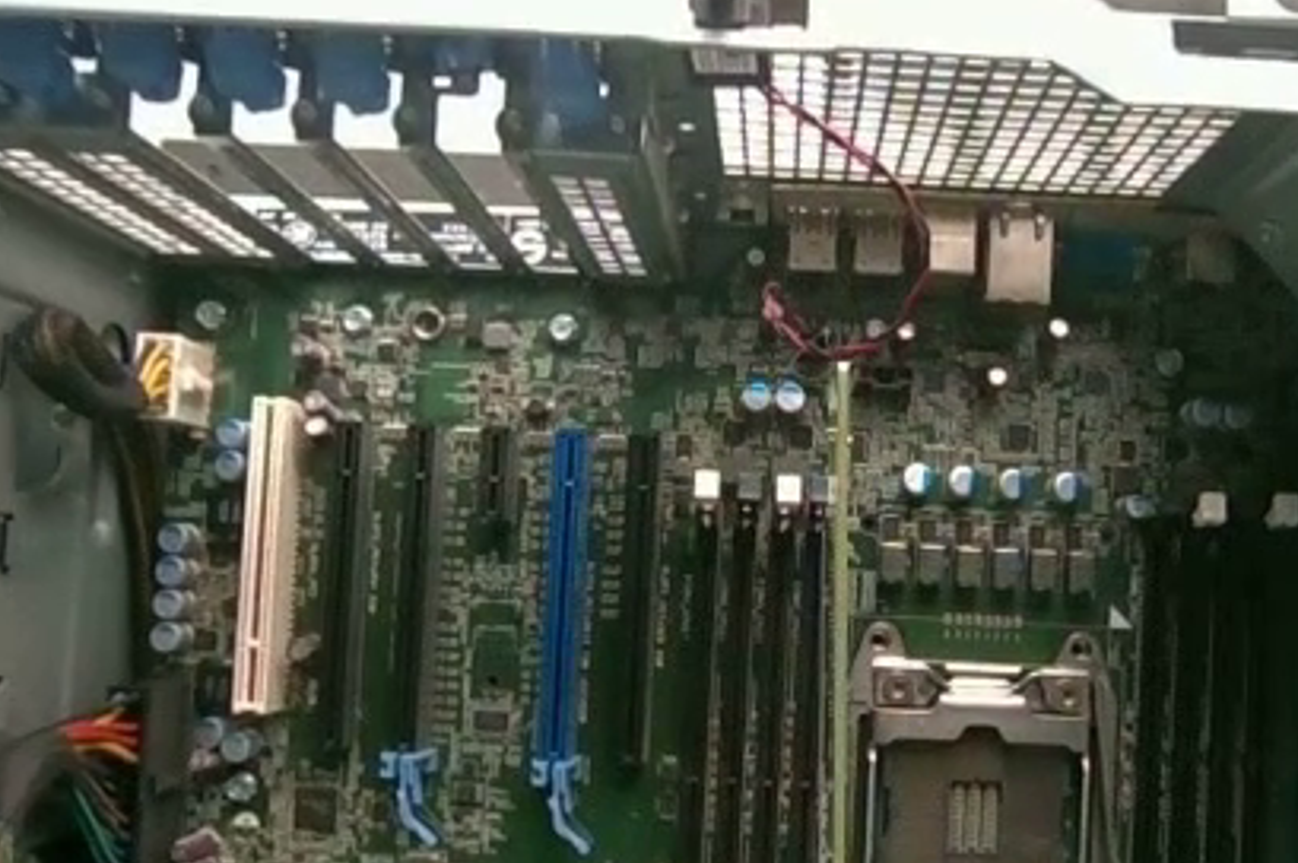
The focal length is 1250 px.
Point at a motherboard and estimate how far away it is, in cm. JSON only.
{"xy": [661, 658], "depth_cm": 34.8}
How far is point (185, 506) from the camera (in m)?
0.35
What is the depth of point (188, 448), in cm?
35.0
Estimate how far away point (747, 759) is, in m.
0.34
